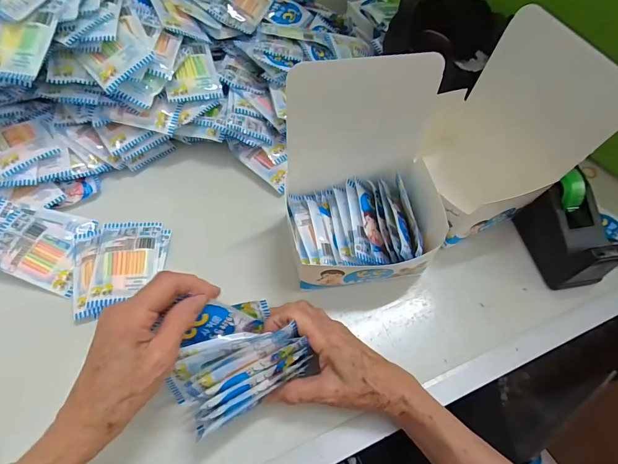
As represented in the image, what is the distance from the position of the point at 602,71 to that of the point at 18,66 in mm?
546

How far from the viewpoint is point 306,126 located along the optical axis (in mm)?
346

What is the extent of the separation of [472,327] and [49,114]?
56.0cm

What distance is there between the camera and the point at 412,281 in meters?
0.42

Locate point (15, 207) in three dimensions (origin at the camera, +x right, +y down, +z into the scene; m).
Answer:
(-0.332, -0.028, 0.412)

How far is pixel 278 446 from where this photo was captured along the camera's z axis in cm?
32.2

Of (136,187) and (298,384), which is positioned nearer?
(298,384)

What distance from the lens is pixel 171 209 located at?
18.28 inches

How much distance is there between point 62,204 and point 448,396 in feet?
1.55

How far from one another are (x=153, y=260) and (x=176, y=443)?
0.600 ft

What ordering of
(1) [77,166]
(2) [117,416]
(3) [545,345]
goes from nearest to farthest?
1. (2) [117,416]
2. (3) [545,345]
3. (1) [77,166]

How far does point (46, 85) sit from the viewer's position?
434 millimetres

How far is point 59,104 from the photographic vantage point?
0.47 m

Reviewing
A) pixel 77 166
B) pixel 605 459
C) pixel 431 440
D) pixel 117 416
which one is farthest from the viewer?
pixel 605 459

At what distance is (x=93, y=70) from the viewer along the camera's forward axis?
408mm

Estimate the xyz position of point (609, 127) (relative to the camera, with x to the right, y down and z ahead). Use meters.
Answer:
(0.261, -0.091, 0.316)

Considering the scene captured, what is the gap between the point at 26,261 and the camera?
387 millimetres

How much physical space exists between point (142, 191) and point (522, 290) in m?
0.47

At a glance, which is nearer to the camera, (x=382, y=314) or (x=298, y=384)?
(x=298, y=384)

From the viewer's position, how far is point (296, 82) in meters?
0.31

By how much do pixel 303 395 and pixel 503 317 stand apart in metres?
0.24

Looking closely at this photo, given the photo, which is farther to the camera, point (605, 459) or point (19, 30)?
point (605, 459)

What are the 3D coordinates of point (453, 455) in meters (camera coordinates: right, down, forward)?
(0.116, 0.178, 0.291)
